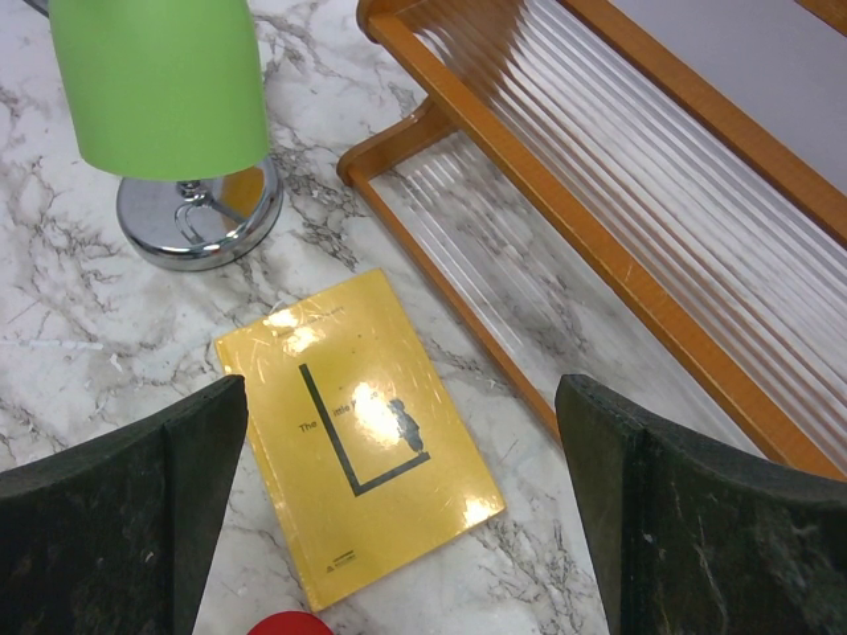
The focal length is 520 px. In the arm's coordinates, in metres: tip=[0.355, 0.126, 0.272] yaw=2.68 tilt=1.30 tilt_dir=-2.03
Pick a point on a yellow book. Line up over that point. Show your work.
Yellow book: pixel (372, 466)
Where the gripper would land: (413, 485)
Offset right in the picture ≈ -0.029 m
Offset up in the picture ≈ 0.013 m
Picture right, in the arm's axes = (cos(yaw), sin(yaw)) = (cos(2.68), sin(2.68)) = (-0.895, 0.445)
Picture up, in the arm's axes = (-sin(yaw), cos(yaw)) = (-0.445, -0.895)
Move = offset right · picture right + offset up · picture up = -0.029 · (-0.895, 0.445) + 0.013 · (-0.445, -0.895) = (0.020, -0.025) m
Target = tip + move = (0.355, 0.126) + (0.020, -0.025) = (0.375, 0.101) m
Distance to move = √(0.020² + (-0.025)²) = 0.032 m
Lined up before the move (within 0.02 m)? 0.032 ≥ 0.02, so no
